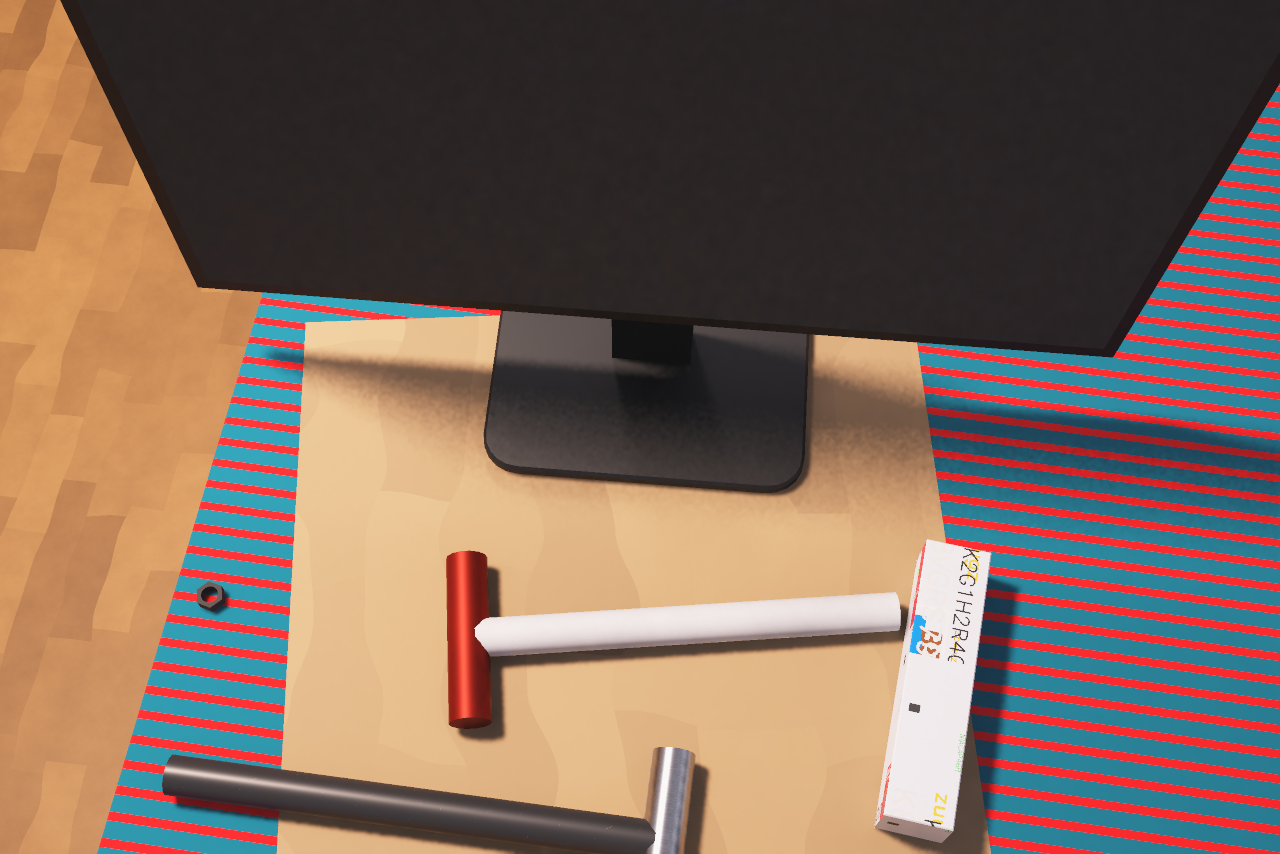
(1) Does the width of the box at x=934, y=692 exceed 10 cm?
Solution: Nope.
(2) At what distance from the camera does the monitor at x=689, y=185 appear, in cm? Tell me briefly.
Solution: 85.9 cm, roughly.
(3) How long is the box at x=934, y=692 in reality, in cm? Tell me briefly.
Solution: close to 18.4 cm
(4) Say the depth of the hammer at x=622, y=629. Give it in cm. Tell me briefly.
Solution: Around 96.8 cm.
